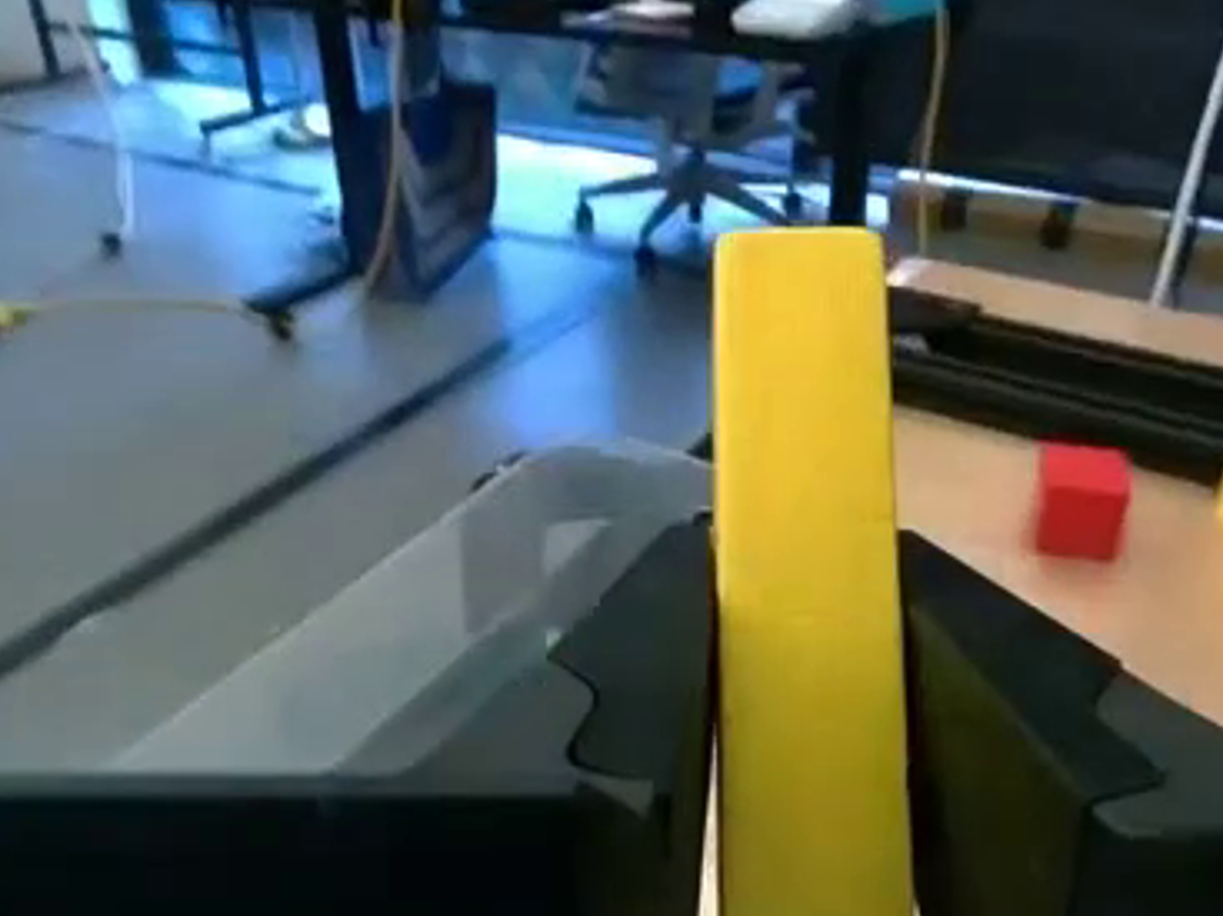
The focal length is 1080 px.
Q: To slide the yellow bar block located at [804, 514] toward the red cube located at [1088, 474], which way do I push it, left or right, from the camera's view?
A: right
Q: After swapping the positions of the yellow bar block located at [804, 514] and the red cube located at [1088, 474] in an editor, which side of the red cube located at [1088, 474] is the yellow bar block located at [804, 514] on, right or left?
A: right
